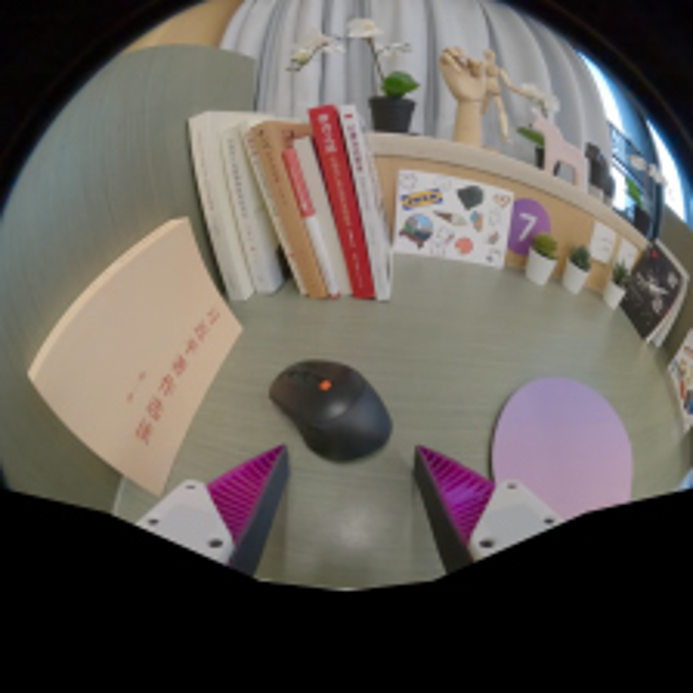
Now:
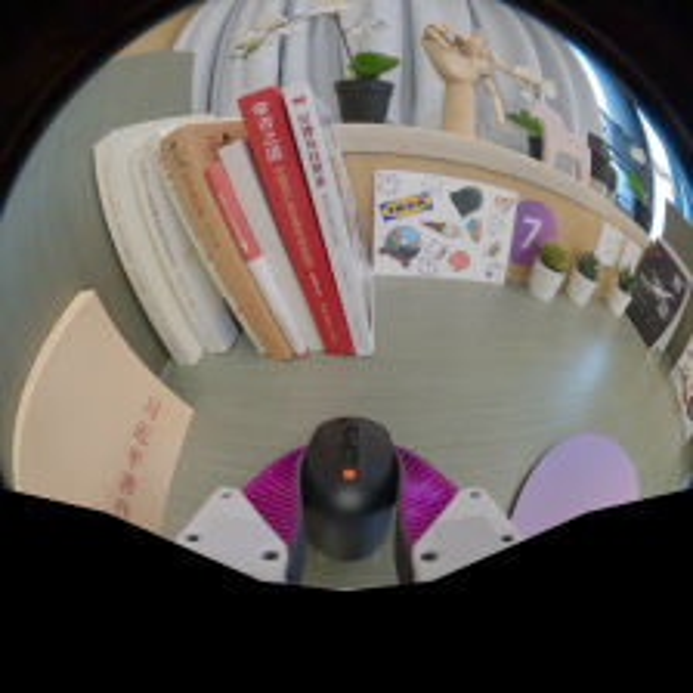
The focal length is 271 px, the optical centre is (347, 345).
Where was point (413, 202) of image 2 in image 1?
[427, 196]
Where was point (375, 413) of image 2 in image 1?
[388, 335]
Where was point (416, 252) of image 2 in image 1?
[428, 235]
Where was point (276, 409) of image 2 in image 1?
[312, 329]
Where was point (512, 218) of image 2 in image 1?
[509, 212]
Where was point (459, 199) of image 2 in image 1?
[464, 195]
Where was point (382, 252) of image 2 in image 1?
[401, 234]
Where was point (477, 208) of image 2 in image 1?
[480, 203]
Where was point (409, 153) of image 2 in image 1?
[425, 157]
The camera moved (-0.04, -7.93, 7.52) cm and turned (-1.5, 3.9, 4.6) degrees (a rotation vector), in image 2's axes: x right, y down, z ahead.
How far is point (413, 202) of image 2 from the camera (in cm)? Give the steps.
Match in image 1: (427, 196)
Lens distortion: too large to triangulate
Depth by eye ≈ 31.2 cm
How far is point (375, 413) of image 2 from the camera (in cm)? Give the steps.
Match in image 1: (388, 335)
Lens distortion: small
Without the rotation = (388, 335) rotated by (1.5, -3.9, -4.6) degrees = (368, 325)
Parallax in y = 325 - 413 = -88 px
Pixels from centre = 325 - 345 = -20 px
Depth = (focal length * move down - pixels from centre * move ahead) / parallax = (271 * (-7.93) - (-20) * 7.52) / (-88) = (-2149.03 - (-150.4)) / (-88) = -1998.63 / (-88) = 22.7 cm
